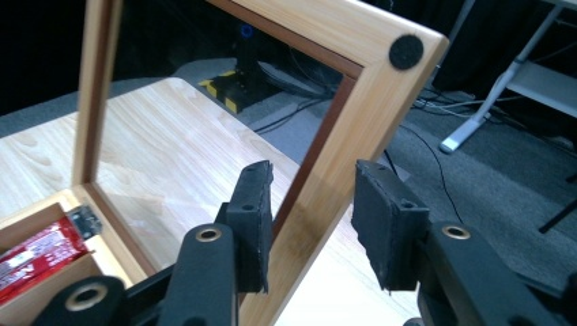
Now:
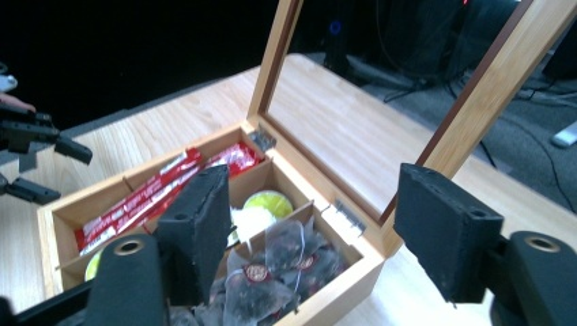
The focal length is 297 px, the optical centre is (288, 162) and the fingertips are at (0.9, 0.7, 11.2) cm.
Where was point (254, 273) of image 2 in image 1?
out of view
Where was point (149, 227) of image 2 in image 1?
out of view
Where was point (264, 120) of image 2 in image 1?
[89, 194]
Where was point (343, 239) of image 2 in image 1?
out of view
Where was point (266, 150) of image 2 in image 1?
[88, 237]
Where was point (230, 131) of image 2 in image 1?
[43, 208]
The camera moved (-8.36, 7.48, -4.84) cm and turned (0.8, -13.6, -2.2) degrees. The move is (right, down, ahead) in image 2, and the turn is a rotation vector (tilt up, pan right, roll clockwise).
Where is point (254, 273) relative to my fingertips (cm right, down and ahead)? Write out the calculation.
In image 1: out of view, so can't triangulate
Estimated depth ~ 23.8 cm
Right of the camera = (x - centre x) * depth / focal length = (254 - 288) * 23.8 / 297 = -2.7 cm
Down from the camera = (y - centre y) * depth / focal length = (273 - 162) * 23.8 / 297 = 8.9 cm
Offset = (right, down, depth) - fingertips = (-2.7, 8.9, 23.8) - (0.9, 0.7, 11.2) = (-3.6, 8.2, 12.6) cm
If I closed now, would that point be between the fingertips? no
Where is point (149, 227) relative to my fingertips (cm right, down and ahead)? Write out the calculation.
In image 1: out of view, so can't triangulate
Estimated depth ~ 26.9 cm
Right of the camera = (x - centre x) * depth / focal length = (149 - 288) * 26.9 / 297 = -12.6 cm
Down from the camera = (y - centre y) * depth / focal length = (227 - 162) * 26.9 / 297 = 5.9 cm
Offset = (right, down, depth) - fingertips = (-12.6, 5.9, 26.9) - (0.9, 0.7, 11.2) = (-13.5, 5.2, 15.7) cm
If I closed now, would that point be between the fingertips? no
